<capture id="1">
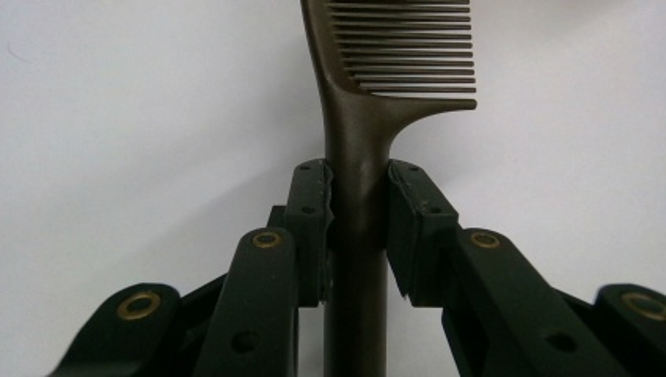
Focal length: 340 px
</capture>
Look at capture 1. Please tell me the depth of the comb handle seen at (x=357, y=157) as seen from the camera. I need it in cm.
9

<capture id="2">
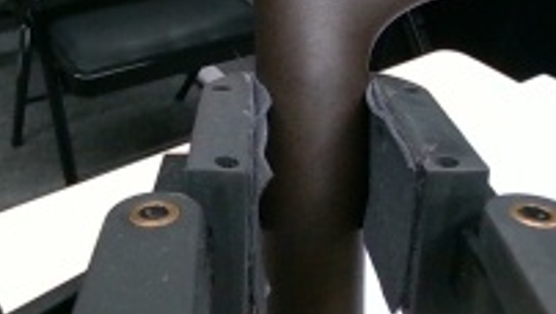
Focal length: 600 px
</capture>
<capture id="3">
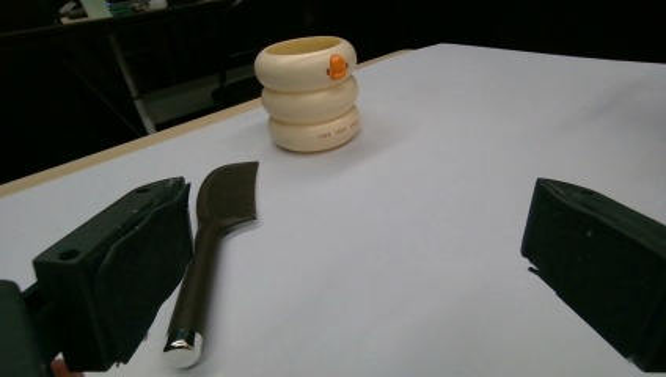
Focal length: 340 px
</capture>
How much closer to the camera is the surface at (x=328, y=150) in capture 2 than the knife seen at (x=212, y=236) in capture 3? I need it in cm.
15

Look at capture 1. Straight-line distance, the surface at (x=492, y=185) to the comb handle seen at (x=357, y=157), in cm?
8

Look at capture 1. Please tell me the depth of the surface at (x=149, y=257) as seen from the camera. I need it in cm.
13

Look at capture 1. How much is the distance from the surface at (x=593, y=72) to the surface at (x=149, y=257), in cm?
21

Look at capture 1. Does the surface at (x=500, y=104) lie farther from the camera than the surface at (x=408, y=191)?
yes

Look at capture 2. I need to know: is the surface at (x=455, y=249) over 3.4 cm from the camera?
yes

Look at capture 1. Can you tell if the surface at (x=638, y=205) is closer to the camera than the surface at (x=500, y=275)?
no

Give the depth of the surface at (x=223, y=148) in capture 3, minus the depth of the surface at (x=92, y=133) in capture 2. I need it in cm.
-101

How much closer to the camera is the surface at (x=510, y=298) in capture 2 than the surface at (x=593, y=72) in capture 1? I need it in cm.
9

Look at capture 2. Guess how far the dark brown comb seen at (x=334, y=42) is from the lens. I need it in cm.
10

